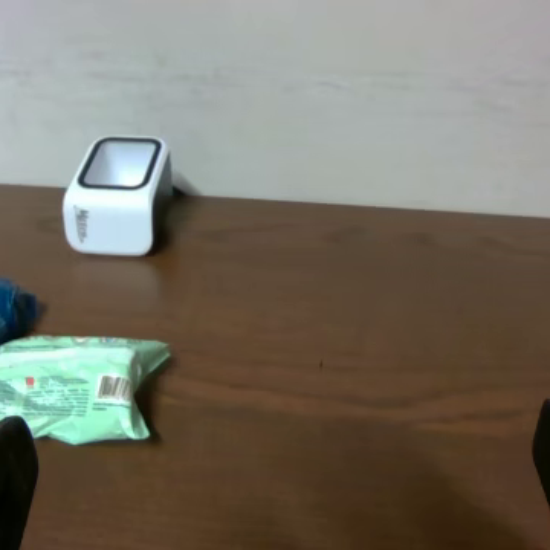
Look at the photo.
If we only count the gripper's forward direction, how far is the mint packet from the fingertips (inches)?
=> around 6.8 inches
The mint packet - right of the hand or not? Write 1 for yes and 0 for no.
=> 0
